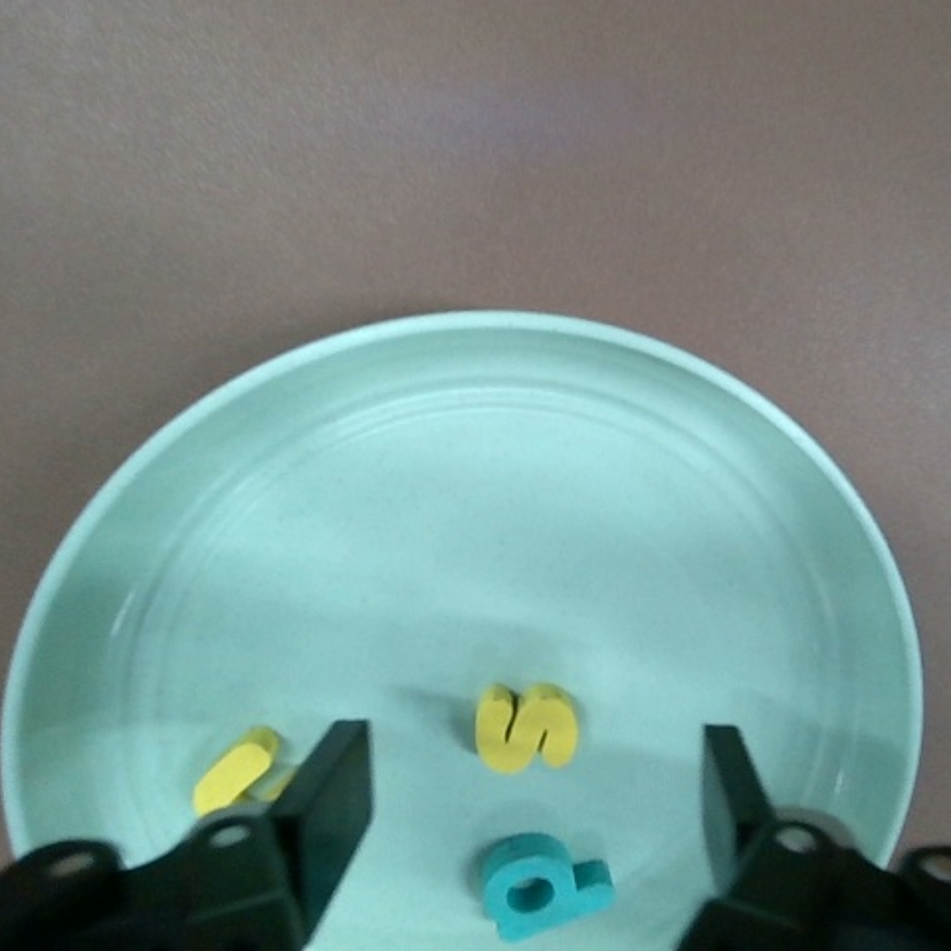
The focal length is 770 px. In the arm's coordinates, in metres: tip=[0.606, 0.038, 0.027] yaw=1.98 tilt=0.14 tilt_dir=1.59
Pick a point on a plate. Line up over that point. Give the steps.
Plate: at (424, 510)
Going straight down, the gripper lands at: (533, 711)
Offset right in the picture ≈ -0.024 m
Offset up in the picture ≈ 0.051 m
Picture right, in the arm's axes = (cos(yaw), sin(yaw)) = (cos(1.98), sin(1.98)) = (-0.398, 0.917)
Picture up, in the arm's axes = (-sin(yaw), cos(yaw)) = (-0.917, -0.398)
Move = offset right · picture right + offset up · picture up = -0.024 · (-0.398, 0.917) + 0.051 · (-0.917, -0.398) = (-0.037, -0.042) m
Goal = tip + move = (0.606, 0.038) + (-0.037, -0.042) = (0.569, -0.004) m
Distance to move = √((-0.037)² + (-0.042)²) = 0.056 m
Lined up before moving (within 0.02 m)? 0.056 ≥ 0.02, so no
